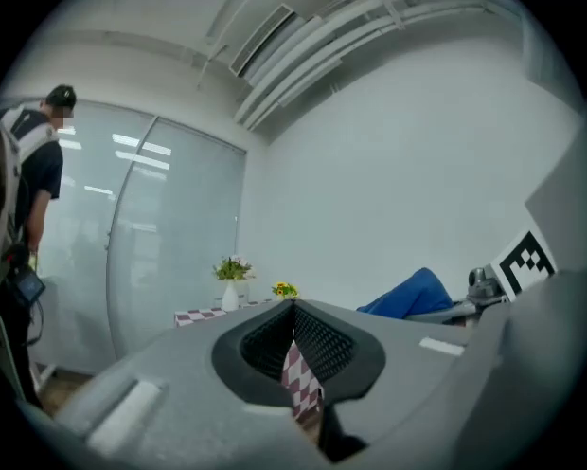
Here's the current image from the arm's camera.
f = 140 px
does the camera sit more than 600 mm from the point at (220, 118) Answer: Yes.
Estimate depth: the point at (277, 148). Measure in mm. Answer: Approx. 1592 mm.
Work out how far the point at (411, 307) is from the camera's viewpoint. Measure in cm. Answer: Approx. 11.5 cm.
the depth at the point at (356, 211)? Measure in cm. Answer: Approx. 83.0 cm.
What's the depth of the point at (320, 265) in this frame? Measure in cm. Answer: Approx. 95.5 cm.
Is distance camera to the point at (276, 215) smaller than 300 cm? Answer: Yes.
